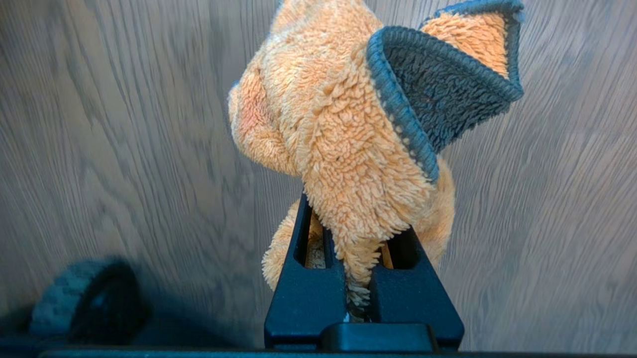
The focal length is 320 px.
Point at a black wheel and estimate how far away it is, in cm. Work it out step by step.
Position in the image: (91, 311)
Endpoints: (40, 301), (143, 301)
Apparent size = 143 − 40 = 103 px
Physical size ≈ 14.2 cm
Depth = focal length × physical size / apparent size = 320 × 14.2 / 103 = 44.1 cm
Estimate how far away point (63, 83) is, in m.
0.397
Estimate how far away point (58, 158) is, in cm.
43.7
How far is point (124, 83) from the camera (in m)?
0.393
